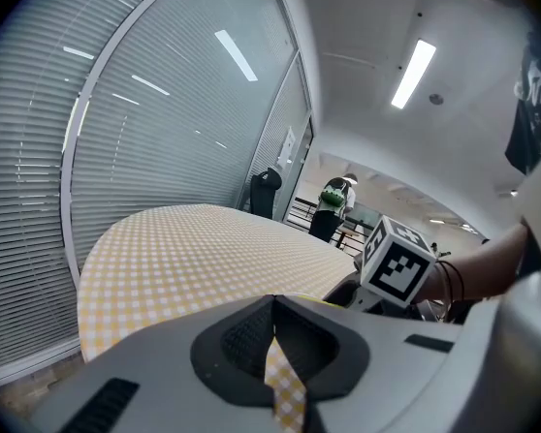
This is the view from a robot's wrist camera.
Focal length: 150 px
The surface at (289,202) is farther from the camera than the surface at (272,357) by 297 centimetres.
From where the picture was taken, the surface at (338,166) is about 314 centimetres away.
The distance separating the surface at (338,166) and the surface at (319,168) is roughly 45 centimetres.
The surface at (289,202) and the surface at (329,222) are 139 centimetres apart.
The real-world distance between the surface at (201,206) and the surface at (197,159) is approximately 26 centimetres.
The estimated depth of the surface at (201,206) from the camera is 69 centimetres.
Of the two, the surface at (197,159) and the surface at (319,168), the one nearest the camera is the surface at (197,159).
